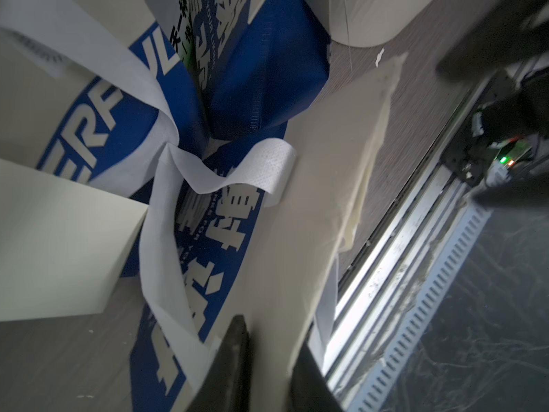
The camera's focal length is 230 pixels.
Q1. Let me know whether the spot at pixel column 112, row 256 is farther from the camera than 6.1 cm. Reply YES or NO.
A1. YES

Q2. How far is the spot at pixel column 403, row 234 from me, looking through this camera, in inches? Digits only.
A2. 14.3

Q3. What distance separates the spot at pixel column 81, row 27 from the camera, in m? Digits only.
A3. 0.109

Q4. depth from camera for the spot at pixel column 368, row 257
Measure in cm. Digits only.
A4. 34.8

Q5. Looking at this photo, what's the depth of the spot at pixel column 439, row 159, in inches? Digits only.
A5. 15.2

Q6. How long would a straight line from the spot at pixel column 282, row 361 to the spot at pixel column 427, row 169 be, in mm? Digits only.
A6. 404

